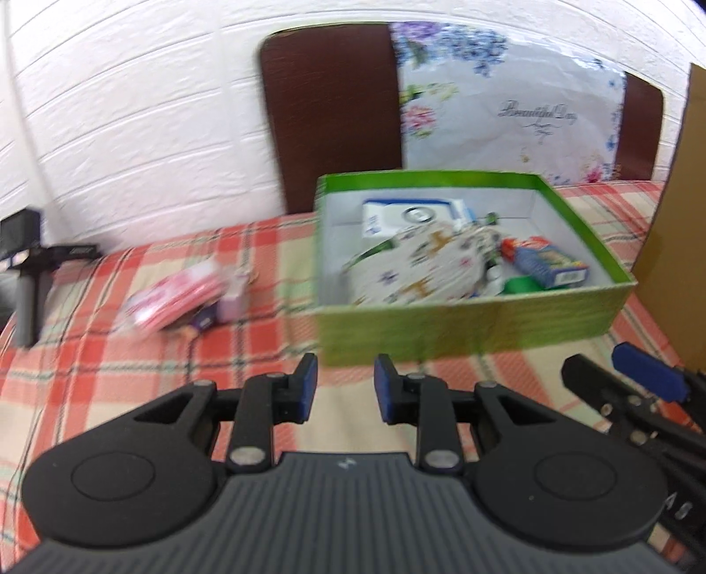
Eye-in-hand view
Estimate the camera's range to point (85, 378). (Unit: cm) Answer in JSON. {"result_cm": 24.6}
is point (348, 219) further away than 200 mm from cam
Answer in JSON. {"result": true}
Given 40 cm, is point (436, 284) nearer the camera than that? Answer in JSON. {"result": true}
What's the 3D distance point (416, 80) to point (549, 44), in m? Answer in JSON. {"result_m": 0.248}
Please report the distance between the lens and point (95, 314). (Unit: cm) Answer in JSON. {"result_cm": 30.9}
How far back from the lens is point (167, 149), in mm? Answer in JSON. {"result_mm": 366}
